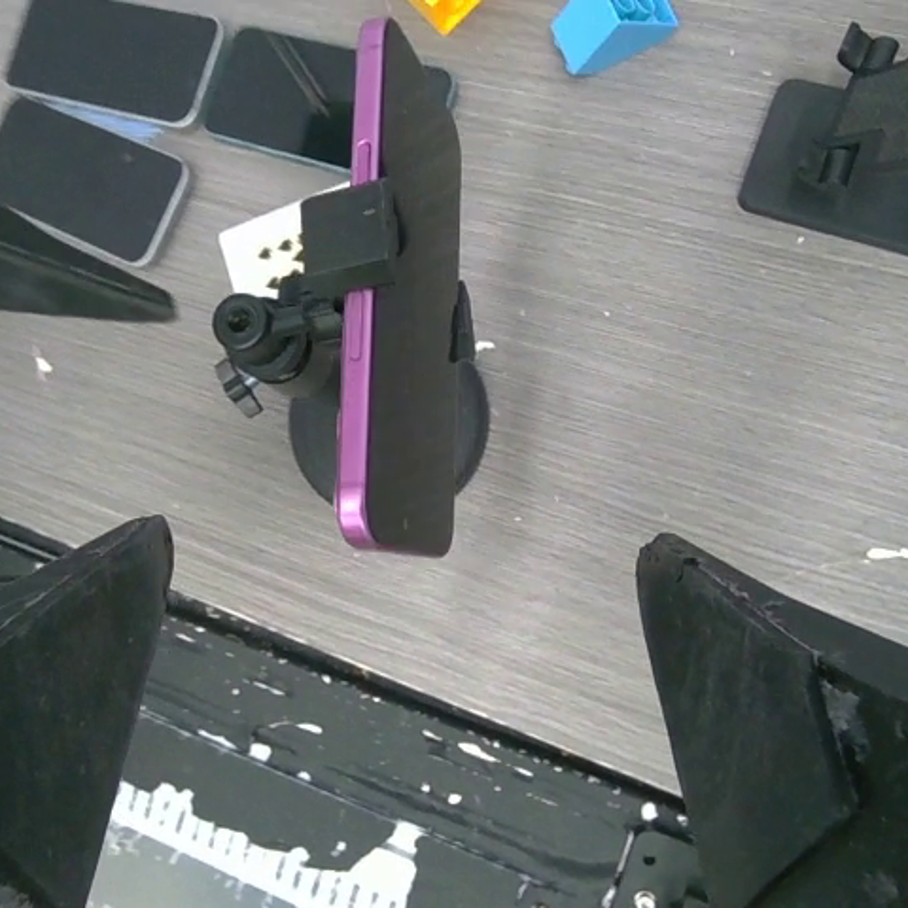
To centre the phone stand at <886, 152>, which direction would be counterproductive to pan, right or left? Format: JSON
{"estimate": "left"}
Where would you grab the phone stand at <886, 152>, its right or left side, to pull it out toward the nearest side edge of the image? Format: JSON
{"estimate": "right"}
